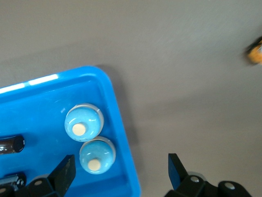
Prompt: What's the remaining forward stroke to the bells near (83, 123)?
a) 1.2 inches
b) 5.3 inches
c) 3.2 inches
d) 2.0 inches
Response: c

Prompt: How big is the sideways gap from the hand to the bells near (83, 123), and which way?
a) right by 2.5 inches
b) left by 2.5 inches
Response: b

